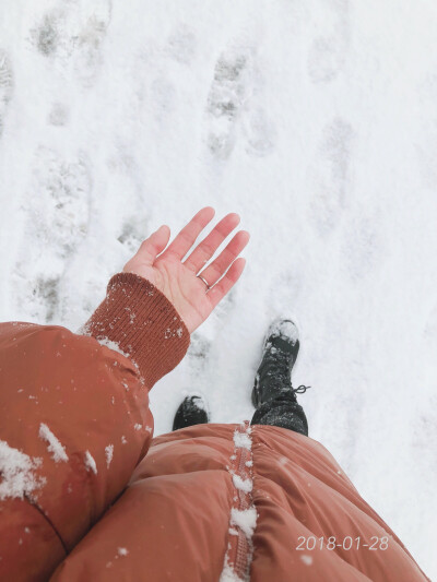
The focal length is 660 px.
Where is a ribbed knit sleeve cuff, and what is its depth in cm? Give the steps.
Pixel: (140, 325)
Edges: (107, 286), (175, 366)
Apparent size = sqrt((175 - 107)^2 + (366 - 286)^2) = 105 px
Physical size: about 10.3 cm
Distance = focal length * physical size / apparent size = 660 * 10.3 / 105 = 64.7 cm
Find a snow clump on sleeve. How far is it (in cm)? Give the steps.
Pixel: (52, 443)
Edges: (40, 424), (65, 462)
Apparent size = sqrt((65 - 40)^2 + (462 - 424)^2) = 45 px
Physical size: about 3.4 cm
Distance = focal length * physical size / apparent size = 660 * 3.4 / 45 = 49.9 cm
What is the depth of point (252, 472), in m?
0.57
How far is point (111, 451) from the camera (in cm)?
52.0
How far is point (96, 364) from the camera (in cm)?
54.5
